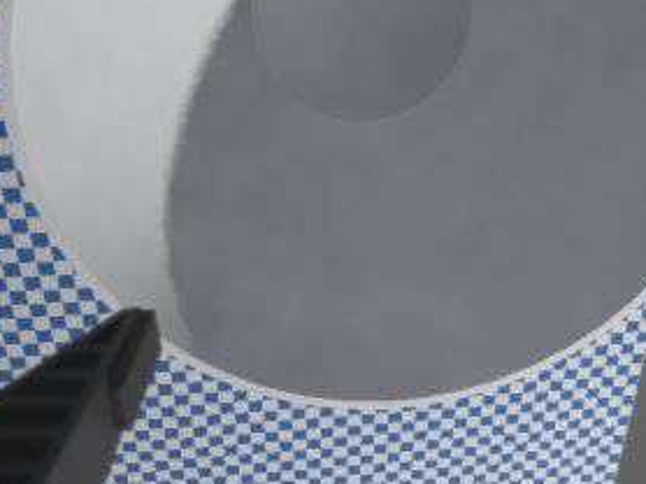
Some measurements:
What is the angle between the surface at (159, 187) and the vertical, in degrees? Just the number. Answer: 24
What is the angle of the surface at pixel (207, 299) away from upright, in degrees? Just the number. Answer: 10
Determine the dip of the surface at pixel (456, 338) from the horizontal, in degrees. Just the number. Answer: 83
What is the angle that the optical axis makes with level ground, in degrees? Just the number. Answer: 60
